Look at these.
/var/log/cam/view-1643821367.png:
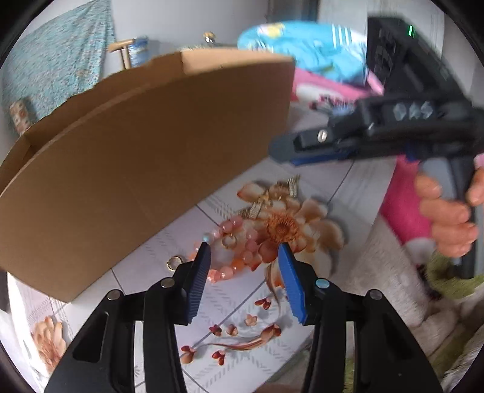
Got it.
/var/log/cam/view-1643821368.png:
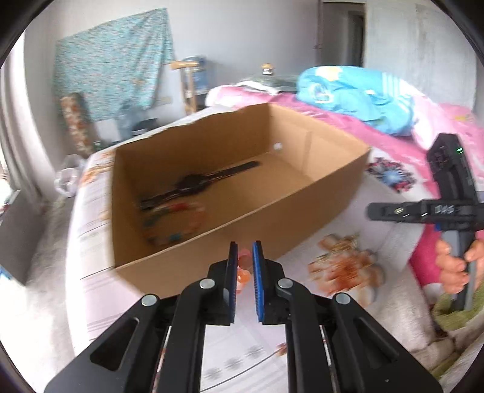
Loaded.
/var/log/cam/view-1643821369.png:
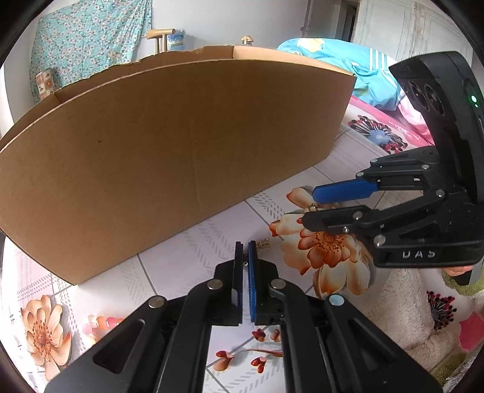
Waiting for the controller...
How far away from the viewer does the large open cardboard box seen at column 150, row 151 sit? 7.3 cm.
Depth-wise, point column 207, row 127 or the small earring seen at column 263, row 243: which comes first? Point column 207, row 127.
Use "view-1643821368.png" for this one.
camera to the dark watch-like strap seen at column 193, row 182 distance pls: 30.8 cm.
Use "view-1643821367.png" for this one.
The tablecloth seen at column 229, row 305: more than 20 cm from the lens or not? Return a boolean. False
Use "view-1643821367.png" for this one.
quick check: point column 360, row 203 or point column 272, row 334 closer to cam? Point column 272, row 334.
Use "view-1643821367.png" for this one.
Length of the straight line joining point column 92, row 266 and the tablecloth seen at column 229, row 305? 11.0 cm.
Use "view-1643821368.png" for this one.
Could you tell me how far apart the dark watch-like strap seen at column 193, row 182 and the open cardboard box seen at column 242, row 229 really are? 20.7 cm.
